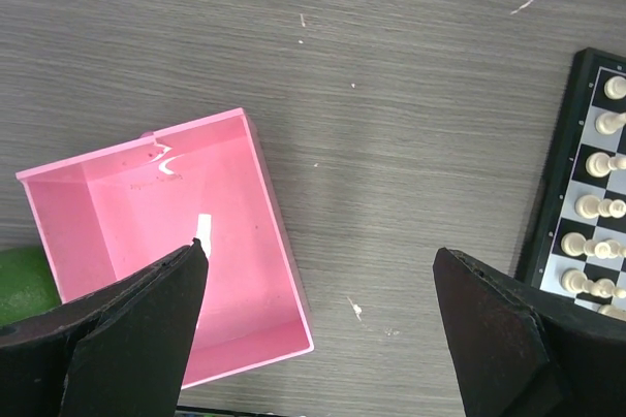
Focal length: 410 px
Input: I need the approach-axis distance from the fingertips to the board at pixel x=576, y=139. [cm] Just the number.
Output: 17.2
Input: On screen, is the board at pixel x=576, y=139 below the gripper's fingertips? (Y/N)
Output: N
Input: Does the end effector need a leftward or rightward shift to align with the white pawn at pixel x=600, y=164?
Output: right
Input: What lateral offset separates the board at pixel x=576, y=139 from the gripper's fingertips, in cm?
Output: right: 20.7
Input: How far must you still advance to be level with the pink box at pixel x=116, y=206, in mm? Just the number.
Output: 131
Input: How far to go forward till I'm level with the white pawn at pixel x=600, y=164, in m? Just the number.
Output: 0.150
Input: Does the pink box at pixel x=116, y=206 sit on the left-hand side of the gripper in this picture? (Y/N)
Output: Y
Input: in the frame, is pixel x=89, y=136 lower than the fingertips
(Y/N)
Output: N
